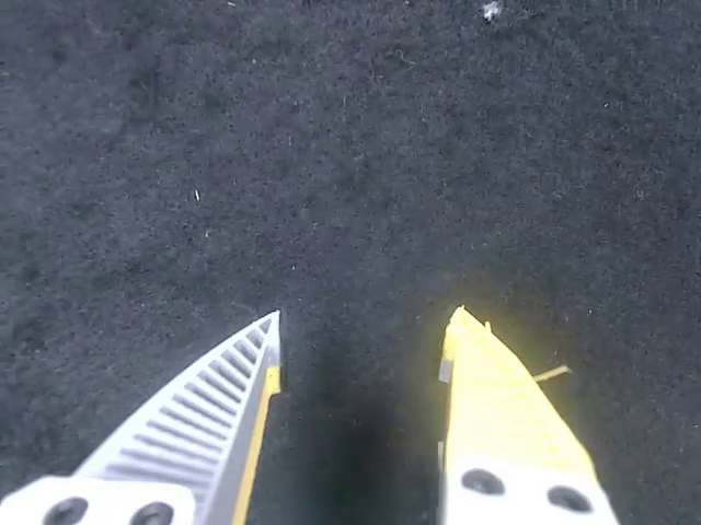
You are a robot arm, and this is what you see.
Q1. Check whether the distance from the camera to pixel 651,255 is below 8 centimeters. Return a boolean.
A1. False

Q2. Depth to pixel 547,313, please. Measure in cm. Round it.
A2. Roughly 17 centimeters.

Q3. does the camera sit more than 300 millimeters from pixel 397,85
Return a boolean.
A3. False

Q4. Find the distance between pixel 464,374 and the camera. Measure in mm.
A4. I'd estimate 108 millimeters.

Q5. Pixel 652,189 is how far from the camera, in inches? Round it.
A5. Around 7 inches.

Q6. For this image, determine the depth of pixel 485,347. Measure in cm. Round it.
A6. Its depth is about 12 centimeters.

